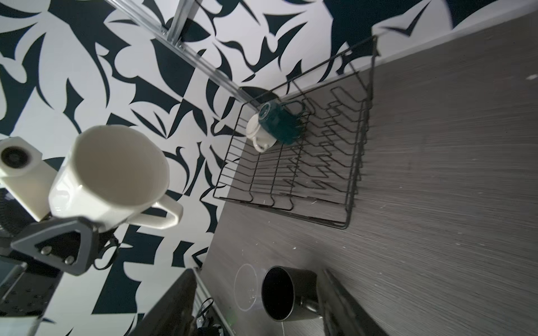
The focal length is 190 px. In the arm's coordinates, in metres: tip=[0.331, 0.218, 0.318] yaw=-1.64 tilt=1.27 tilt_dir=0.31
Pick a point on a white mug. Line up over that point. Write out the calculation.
White mug: at (118, 153)
Going straight down, the gripper lands at: (436, 305)
Error right in the image: about -0.103 m
Error up in the image: about 0.096 m
Image right, in the arm's axes = (cos(yaw), sin(yaw)) = (cos(-1.64), sin(-1.64)) = (-0.069, -0.998)
Image up, in the arm's axes = (-sin(yaw), cos(yaw)) = (0.998, -0.069)
Move = error right * image right + error up * image up = -0.103 * (-0.069, -0.998) + 0.096 * (0.998, -0.069) = (0.103, 0.096) m
Target = tip + move = (0.331, 0.218) + (0.103, 0.096) = (0.434, 0.314) m
Length of the move = sqrt(0.103^2 + 0.096^2) = 0.141 m
Lined up to begin with (within 0.02 m)? 0.141 >= 0.02, so no
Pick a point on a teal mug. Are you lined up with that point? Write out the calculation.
Teal mug: at (282, 124)
Going straight down, the gripper lands at: (436, 305)
Error right in the image: about -0.137 m
Error up in the image: about 0.366 m
Image right, in the arm's axes = (cos(yaw), sin(yaw)) = (cos(-1.64), sin(-1.64)) = (-0.069, -0.998)
Image up, in the arm's axes = (-sin(yaw), cos(yaw)) = (0.998, -0.069)
Move = error right * image right + error up * image up = -0.137 * (-0.069, -0.998) + 0.366 * (0.998, -0.069) = (0.375, 0.111) m
Target = tip + move = (0.331, 0.218) + (0.375, 0.111) = (0.706, 0.329) m
Length of the move = sqrt(0.375^2 + 0.111^2) = 0.391 m
Lined up (within 0.02 m)? 0.391 >= 0.02, so no
